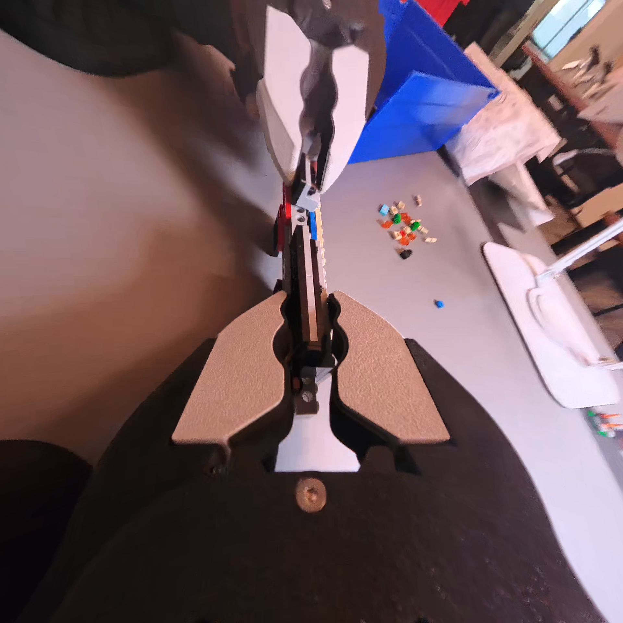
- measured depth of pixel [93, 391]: 124 mm
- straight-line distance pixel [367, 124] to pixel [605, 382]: 438 mm
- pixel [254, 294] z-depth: 183 mm
